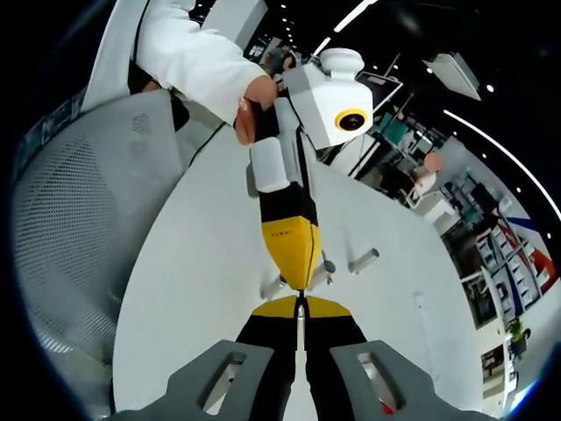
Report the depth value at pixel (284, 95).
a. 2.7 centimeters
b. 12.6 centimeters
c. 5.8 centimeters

b

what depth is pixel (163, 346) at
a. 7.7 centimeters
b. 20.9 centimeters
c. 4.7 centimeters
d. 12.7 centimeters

d

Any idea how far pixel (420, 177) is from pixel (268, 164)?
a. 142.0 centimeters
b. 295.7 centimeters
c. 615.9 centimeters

b

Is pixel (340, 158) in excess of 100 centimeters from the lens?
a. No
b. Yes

b

